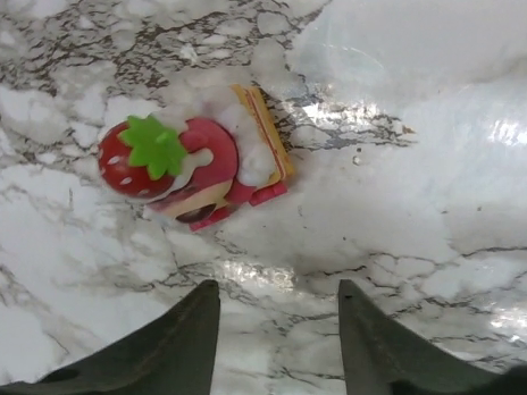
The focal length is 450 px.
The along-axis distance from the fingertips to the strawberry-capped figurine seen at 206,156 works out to 1.8 centimeters.
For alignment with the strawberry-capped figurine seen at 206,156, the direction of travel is left.
